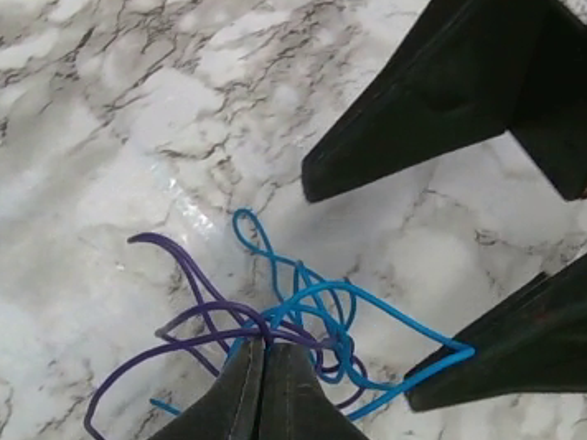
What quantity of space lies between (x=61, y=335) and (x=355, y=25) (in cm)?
20.2

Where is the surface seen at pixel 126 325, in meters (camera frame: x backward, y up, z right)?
(-0.235, -0.039, -0.061)

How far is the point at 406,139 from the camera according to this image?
21.1 centimetres

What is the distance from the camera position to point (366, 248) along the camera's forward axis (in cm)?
28.5

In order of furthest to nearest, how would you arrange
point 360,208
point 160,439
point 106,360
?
point 360,208
point 106,360
point 160,439

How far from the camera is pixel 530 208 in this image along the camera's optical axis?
330mm

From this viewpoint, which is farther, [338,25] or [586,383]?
[338,25]

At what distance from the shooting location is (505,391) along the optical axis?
164 millimetres

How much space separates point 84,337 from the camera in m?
0.229

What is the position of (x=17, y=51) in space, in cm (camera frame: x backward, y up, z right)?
(-25.6, 6.4, -10.7)

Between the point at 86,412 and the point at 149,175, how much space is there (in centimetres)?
9.4

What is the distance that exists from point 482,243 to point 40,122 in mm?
203

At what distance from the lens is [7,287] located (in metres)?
0.225

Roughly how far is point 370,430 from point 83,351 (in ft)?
0.384

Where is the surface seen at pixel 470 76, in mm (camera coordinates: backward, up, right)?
(-203, 44, 55)

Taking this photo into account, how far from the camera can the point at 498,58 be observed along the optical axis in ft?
0.664

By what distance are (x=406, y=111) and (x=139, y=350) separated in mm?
126

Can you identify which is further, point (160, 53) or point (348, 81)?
point (348, 81)

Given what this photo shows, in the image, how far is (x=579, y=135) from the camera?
19.7 centimetres

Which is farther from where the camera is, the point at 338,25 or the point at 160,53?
the point at 338,25

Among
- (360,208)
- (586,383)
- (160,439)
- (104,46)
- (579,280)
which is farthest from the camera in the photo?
(360,208)

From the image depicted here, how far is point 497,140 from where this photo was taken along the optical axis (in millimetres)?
337

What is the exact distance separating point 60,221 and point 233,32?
0.118 meters
